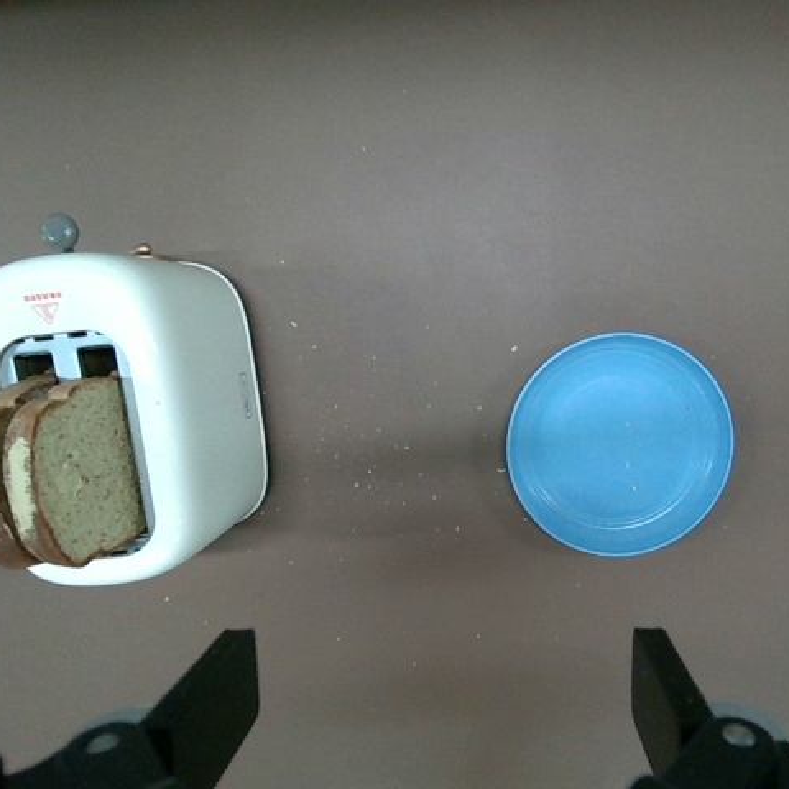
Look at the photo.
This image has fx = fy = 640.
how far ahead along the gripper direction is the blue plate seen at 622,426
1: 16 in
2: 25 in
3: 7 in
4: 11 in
1
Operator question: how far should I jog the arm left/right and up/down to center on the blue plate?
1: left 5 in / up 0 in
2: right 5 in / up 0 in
2
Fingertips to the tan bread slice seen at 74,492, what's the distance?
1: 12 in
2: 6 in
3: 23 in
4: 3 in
1
